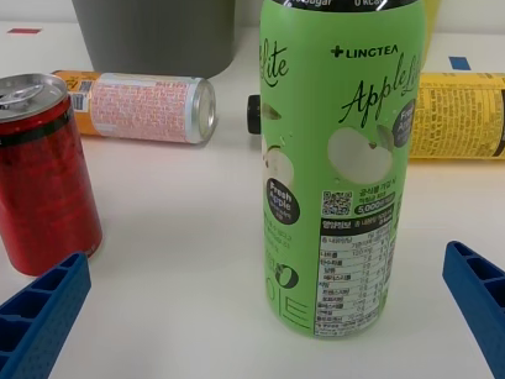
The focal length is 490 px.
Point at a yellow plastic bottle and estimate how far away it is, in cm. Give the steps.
Pixel: (473, 116)
Opposite edges: (475, 73), (475, 161)
Size in pixels = 161 - 73 = 88 px
True size ≈ 6.3 cm
Distance from the camera = focal length × true size / size in pixels = 490 × 6.3 / 88 = 35.1 cm
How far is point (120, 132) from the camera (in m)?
0.39
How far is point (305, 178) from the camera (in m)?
0.19
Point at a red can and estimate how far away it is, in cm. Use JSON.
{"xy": [29, 175], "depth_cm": 23.5}
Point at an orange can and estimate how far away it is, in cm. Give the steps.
Pixel: (140, 105)
Opposite edges: (134, 139), (137, 74)
Size in pixels = √((137 - 134)² + (139 - 74)²) = 65 px
True size ≈ 5.2 cm
Distance from the camera = focal length × true size / size in pixels = 490 × 5.2 / 65 = 39.2 cm
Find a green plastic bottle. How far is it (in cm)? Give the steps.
Pixel: (336, 182)
Opposite edges: (259, 96), (416, 96)
Size in pixels = 416 - 259 = 157 px
True size ≈ 6.0 cm
Distance from the camera = focal length × true size / size in pixels = 490 × 6.0 / 157 = 18.7 cm
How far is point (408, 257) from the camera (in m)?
0.28
